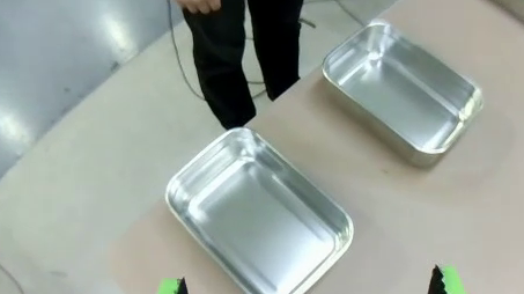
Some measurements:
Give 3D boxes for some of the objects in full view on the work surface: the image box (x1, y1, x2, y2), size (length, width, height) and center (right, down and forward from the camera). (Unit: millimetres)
silver metal tray: [323, 21, 482, 167]; [184, 143, 53]; [170, -68, 508] mm

